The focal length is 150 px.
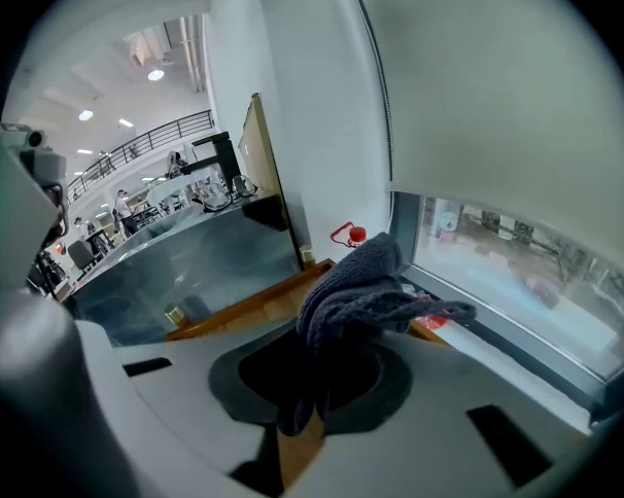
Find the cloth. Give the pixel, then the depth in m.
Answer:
[359, 286], 0.088 m

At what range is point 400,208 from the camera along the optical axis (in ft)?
1.193

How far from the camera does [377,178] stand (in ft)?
1.057

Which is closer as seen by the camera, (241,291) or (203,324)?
(203,324)

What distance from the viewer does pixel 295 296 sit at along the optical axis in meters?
0.236

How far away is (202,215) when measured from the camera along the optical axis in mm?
220

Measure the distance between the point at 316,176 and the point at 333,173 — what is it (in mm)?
35

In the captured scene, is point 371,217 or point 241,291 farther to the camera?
point 371,217

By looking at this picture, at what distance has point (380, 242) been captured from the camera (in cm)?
9.3

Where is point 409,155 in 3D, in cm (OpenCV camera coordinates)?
(19.1, -18.4, 24.7)

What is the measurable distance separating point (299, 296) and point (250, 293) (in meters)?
0.103

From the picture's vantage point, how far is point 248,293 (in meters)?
0.274

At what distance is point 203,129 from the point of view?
4485mm

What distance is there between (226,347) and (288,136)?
0.866 feet

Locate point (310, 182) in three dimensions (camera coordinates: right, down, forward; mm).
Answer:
(-3, -114, 255)

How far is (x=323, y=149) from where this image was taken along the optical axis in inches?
9.49

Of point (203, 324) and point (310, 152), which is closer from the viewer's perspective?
point (203, 324)

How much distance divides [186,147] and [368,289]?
2245 millimetres
